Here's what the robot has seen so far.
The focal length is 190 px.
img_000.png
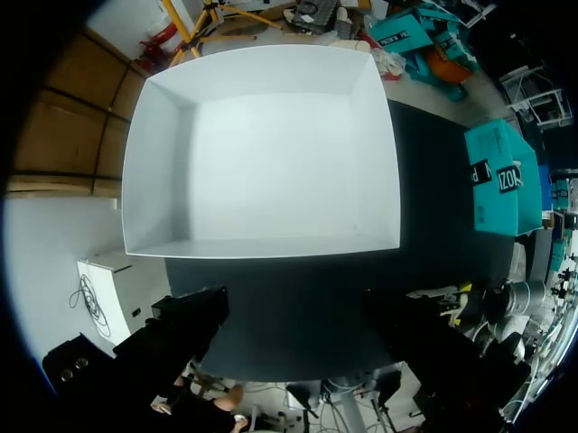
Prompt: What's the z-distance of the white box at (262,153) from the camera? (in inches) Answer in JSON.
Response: {"answer_in": 13.3}

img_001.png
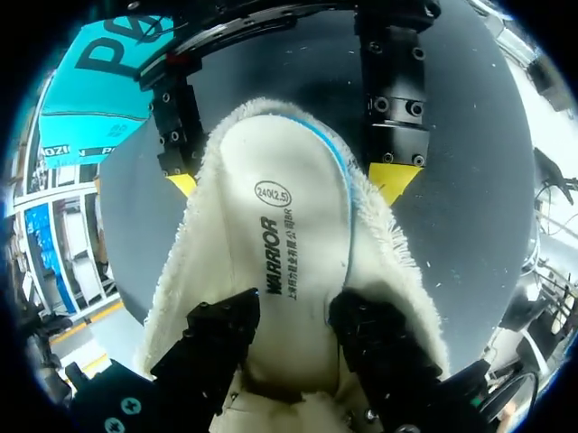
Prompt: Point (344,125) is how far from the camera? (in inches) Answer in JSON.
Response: {"answer_in": 4.1}

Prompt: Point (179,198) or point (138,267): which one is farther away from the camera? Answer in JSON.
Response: {"answer": "point (138,267)"}

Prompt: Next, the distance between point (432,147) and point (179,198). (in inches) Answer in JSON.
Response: {"answer_in": 7.6}

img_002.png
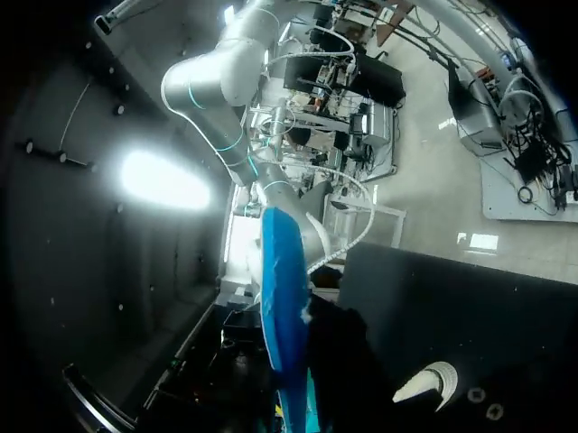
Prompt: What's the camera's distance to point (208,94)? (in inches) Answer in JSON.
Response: {"answer_in": 11.4}

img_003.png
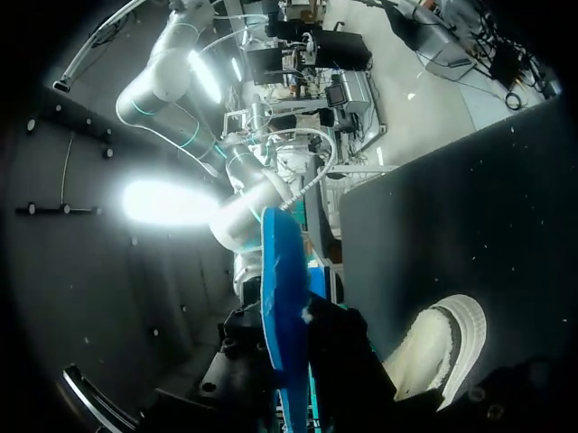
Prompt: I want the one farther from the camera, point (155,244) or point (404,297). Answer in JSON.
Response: {"answer": "point (155,244)"}

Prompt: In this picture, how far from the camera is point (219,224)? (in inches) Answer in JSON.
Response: {"answer_in": 16.2}

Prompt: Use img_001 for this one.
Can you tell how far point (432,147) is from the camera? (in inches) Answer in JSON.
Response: {"answer_in": 3.5}

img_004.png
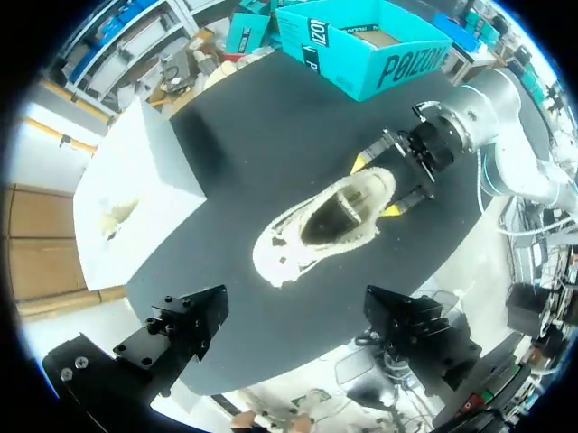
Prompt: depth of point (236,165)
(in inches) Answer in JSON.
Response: {"answer_in": 16.3}

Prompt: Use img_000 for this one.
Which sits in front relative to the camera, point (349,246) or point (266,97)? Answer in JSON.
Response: {"answer": "point (349,246)"}

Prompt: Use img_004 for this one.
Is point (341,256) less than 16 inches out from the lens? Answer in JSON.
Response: {"answer": true}

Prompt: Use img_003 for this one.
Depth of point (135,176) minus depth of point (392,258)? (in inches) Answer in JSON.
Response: {"answer_in": 60.1}

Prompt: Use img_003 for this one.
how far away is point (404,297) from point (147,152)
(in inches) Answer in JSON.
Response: {"answer_in": 119.3}

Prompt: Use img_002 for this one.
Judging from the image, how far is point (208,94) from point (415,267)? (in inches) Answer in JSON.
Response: {"answer_in": 22.0}

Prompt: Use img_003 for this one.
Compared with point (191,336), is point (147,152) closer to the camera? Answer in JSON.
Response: {"answer": true}

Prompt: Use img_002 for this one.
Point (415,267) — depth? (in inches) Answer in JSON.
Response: {"answer_in": 13.5}

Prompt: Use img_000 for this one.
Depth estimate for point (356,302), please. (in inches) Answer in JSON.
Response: {"answer_in": 13.6}

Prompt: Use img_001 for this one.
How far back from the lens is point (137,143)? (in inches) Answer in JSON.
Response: {"answer_in": 6.2}

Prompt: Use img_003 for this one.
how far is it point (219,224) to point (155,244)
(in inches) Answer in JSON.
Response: {"answer_in": 102.7}

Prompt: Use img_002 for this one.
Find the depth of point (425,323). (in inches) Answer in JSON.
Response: {"answer_in": 10.0}

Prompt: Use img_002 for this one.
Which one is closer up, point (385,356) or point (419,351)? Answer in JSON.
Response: {"answer": "point (419,351)"}

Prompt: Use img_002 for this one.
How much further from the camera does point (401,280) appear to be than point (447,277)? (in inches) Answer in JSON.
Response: {"answer_in": 5.9}

